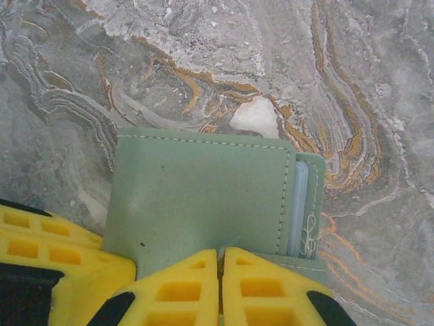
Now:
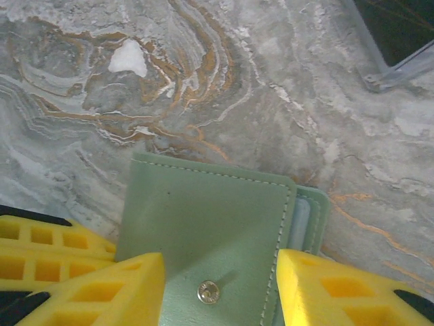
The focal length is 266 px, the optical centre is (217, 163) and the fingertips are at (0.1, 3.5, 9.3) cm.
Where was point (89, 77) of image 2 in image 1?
[202, 127]
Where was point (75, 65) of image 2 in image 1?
[186, 108]
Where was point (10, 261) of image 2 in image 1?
out of view
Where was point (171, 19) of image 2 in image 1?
[317, 87]
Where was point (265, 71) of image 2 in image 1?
[416, 173]
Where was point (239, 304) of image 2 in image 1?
out of view
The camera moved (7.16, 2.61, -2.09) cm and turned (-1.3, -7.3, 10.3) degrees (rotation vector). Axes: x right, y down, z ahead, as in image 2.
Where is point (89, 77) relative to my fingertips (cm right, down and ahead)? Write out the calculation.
In image 1: (202, 127)
Lens distortion: small
With the camera's turn undone = (202, 127) rotated by (1.3, 7.3, -10.3) degrees = (229, 121)
Shift in x = 229 - 89 = 140 px
Pixels from centre = 229 - 217 = 12 px
Depth = (focal length × move right - pixels from centre × move ahead) / shift = (266 × 7.16 - 12 × (-2.09)) / 140 = (1904.56 - (-25.08)) / 140 = 1929.64 / 140 = 13.8 cm
Right of the camera = (x - centre x) × depth / focal length = (89 - 217) × 13.8 / 266 = -6.6 cm
Down from the camera = (y - centre y) × depth / focal length = (77 - 163) × 13.8 / 266 = -4.5 cm
From the fingertips = (right, down, depth) - fingertips = (-6.6, -4.5, 13.8) - (0.1, 3.5, 9.3) = (-6.7, -8.0, 4.5) cm
Between the fingers? no
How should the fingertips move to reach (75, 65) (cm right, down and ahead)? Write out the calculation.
In image 1: (186, 108)
Lens distortion: small
With the camera's turn undone = (186, 108) rotated by (1.3, 7.3, -10.3) degrees = (210, 106)
Shift in x = 210 - 75 = 135 px
Pixels from centre = 210 - 217 = -7 px
Depth = (focal length × move right - pixels from centre × move ahead) / shift = (266 × 7.16 - (-7) × (-2.09)) / 135 = (1904.56 - 14.63) / 135 = 1889.93 / 135 = 14.0 cm
Right of the camera = (x - centre x) × depth / focal length = (75 - 217) × 14.0 / 266 = -7.5 cm
Down from the camera = (y - centre y) × depth / focal length = (65 - 163) × 14.0 / 266 = -5.2 cm
From the fingertips = (right, down, depth) - fingertips = (-7.5, -5.2, 14.0) - (0.1, 3.5, 9.3) = (-7.6, -8.7, 4.7) cm
Between the fingers? no
